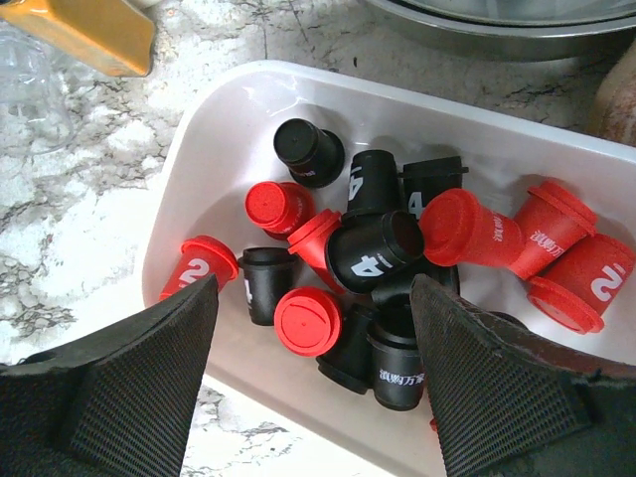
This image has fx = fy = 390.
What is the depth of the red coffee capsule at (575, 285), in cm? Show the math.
Real size ≈ 4.6 cm
Edges: (557, 321), (602, 235)
Apparent size = √((602 - 557)² + (321 - 235)²) = 97 px
Depth = focal length · real size / apparent size = 390 · 4.6 / 97 = 18.5 cm
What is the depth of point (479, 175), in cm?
21.2
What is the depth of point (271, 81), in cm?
19.8
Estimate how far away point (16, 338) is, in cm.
32.1
